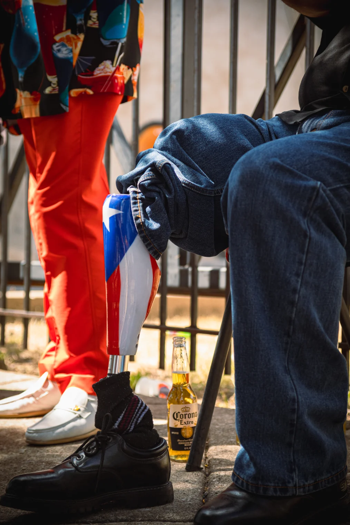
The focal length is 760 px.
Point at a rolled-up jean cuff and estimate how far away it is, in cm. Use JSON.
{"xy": [142, 225], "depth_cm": 127.1}
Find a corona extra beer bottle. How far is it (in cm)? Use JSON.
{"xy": [181, 404], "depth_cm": 151.0}
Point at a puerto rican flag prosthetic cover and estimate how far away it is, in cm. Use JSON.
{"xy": [126, 278], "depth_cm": 128.1}
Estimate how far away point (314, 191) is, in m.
1.104
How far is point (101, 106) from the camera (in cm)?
176.1
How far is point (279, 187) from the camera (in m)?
1.106
